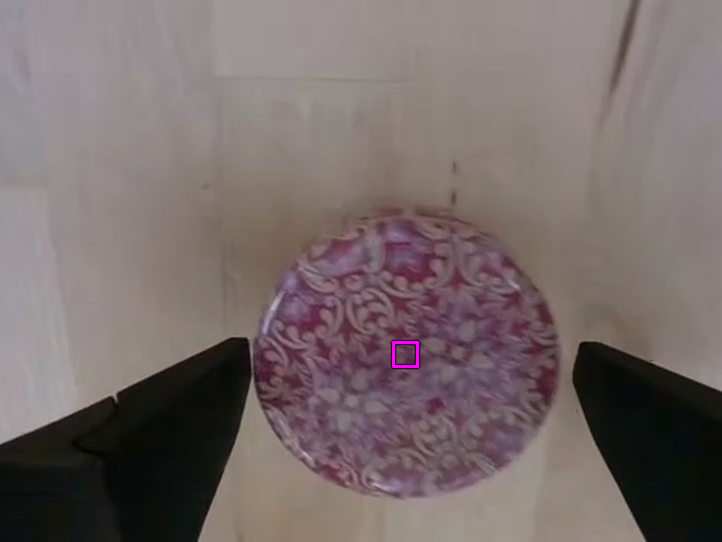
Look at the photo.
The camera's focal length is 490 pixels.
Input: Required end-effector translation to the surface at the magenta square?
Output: left by 0.1 inches, up by 0.3 inches and back by 0.5 inches
